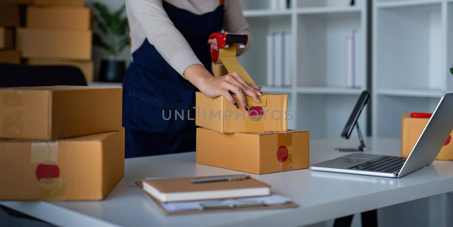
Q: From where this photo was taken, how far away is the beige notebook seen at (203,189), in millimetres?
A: 1237 millimetres
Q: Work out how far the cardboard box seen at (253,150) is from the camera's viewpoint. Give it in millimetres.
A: 1491 millimetres
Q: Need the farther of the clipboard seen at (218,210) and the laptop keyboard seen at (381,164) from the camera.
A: The laptop keyboard
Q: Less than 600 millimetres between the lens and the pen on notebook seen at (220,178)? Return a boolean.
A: False
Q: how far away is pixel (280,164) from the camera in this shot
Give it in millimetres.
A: 1531 millimetres
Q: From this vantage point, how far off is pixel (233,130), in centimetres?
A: 152.0 centimetres
